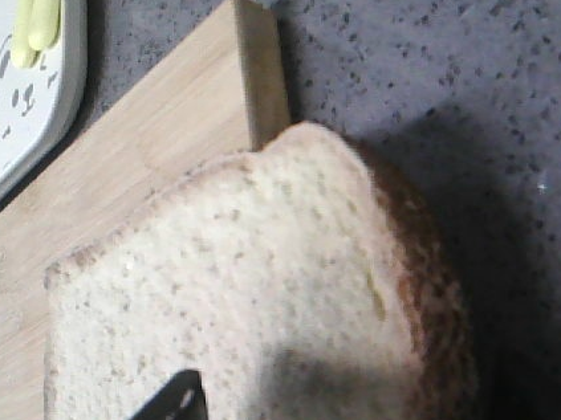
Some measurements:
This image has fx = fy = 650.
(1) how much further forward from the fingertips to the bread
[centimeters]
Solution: 2.2 cm
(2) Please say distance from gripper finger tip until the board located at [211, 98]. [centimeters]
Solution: 11.2 cm
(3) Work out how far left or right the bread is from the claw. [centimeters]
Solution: 1.5 cm to the left
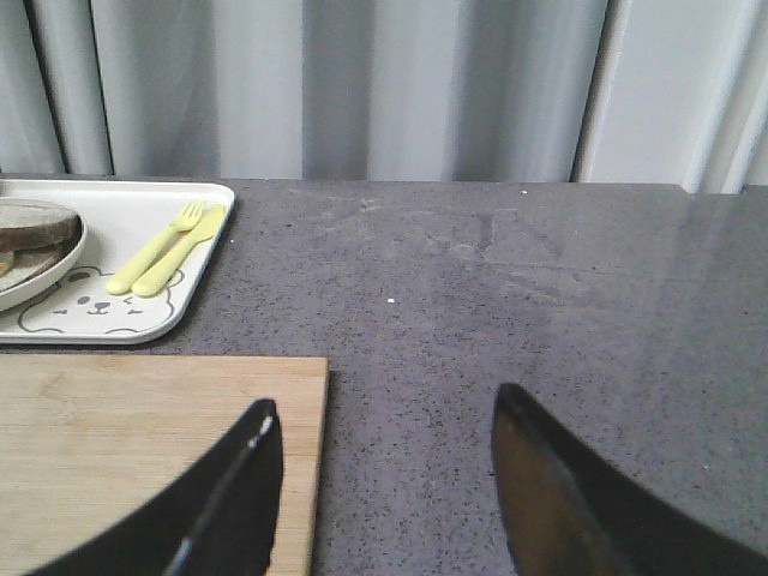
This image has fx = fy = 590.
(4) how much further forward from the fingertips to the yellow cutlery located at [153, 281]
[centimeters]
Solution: 35.5 cm
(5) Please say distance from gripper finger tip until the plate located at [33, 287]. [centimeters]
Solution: 42.9 cm
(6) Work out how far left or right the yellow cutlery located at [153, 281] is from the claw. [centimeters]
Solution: 19.3 cm to the left
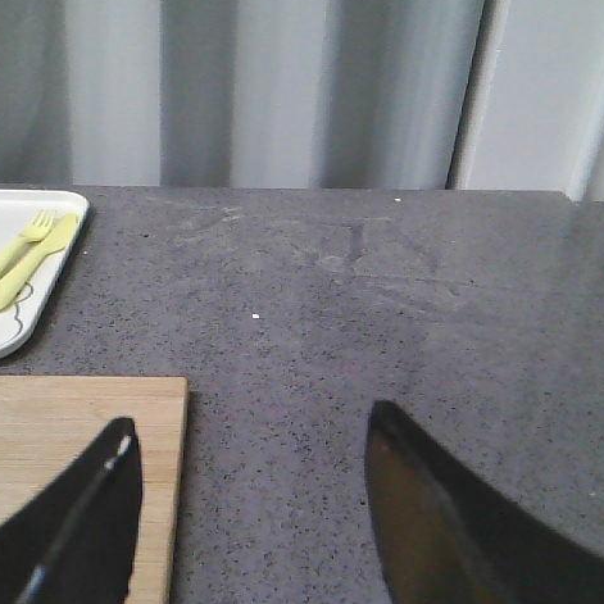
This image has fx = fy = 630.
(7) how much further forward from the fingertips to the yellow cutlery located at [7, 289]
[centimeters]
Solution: 36.4 cm
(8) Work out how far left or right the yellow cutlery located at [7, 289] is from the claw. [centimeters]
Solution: 19.3 cm to the left
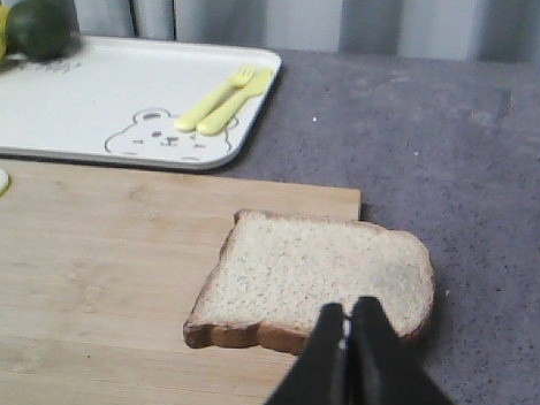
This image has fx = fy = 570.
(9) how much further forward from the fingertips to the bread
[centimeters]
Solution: 21.6 cm
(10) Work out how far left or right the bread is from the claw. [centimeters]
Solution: 4.2 cm to the left
